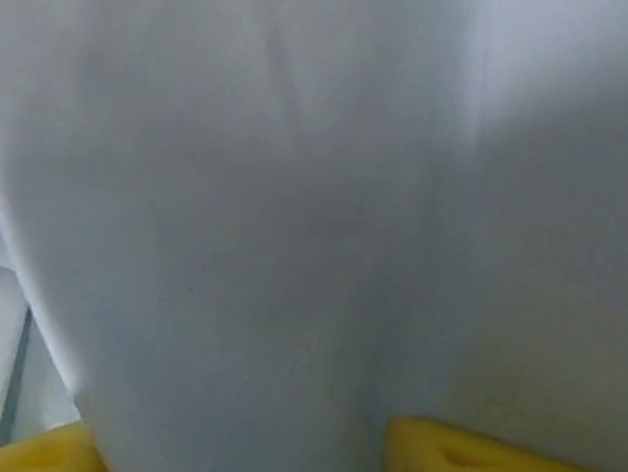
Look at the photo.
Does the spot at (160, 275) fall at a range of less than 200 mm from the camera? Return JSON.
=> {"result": true}
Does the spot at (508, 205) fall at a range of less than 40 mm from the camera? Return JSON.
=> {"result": false}
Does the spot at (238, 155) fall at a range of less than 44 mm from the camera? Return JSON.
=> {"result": false}
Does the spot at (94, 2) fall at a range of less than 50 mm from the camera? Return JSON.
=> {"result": false}
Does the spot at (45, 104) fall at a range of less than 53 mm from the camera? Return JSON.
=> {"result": false}
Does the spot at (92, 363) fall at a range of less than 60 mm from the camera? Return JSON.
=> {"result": false}
